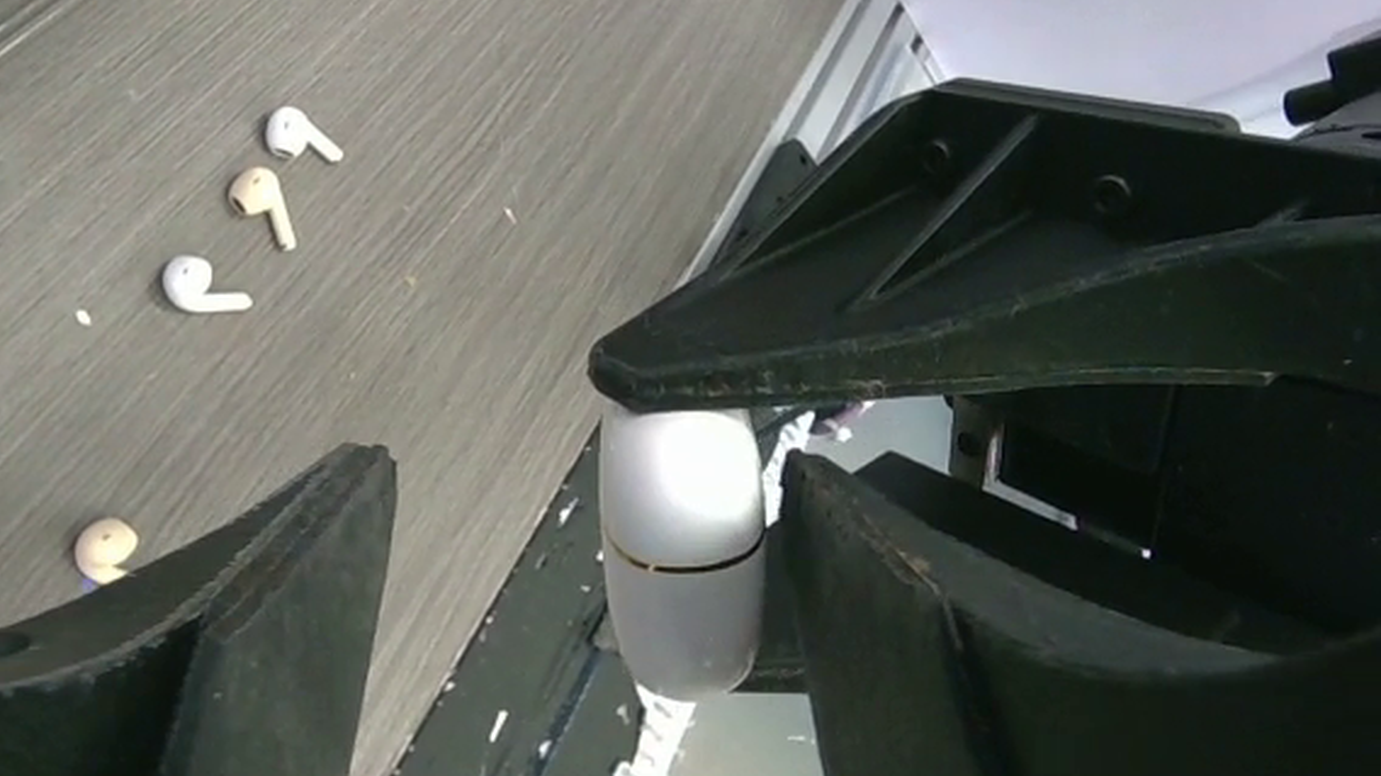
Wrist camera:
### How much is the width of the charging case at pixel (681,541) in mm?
22

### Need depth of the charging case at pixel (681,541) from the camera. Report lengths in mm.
121

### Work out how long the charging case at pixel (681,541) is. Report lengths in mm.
41

